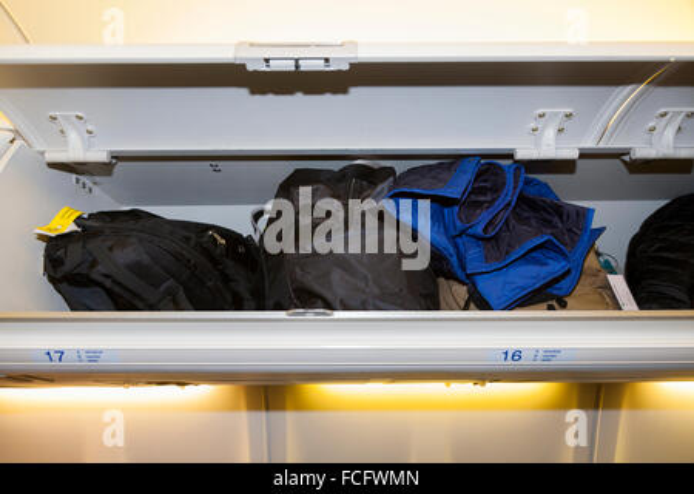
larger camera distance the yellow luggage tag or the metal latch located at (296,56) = the yellow luggage tag
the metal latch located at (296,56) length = 179 mm
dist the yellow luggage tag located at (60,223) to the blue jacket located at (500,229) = 841 mm
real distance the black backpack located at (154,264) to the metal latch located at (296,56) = 446 mm
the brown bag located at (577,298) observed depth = 770 mm
